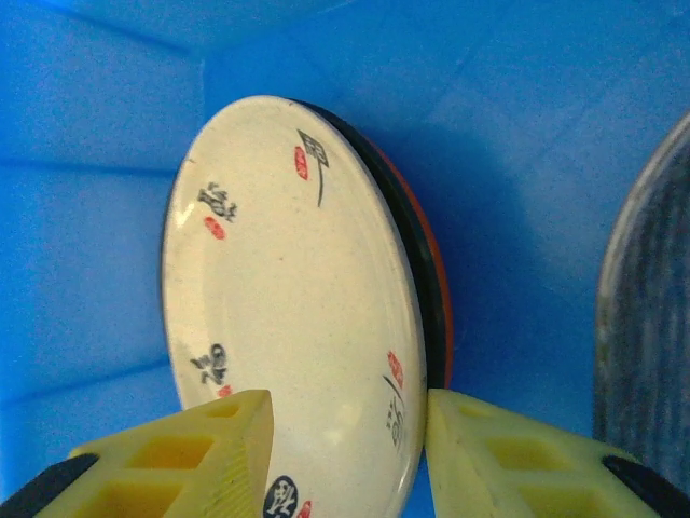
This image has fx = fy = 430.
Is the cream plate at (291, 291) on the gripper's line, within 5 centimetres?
Yes.

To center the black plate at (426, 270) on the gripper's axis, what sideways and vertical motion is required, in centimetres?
Go 1.8 centimetres right and 2.4 centimetres up.

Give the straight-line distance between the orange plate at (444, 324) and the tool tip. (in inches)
Estimated at 1.2 inches.

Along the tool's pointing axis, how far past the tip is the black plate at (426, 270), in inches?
0.8 inches or so.

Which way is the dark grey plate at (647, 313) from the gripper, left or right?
Right.

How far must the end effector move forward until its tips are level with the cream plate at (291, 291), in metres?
0.064 metres along the approach axis.

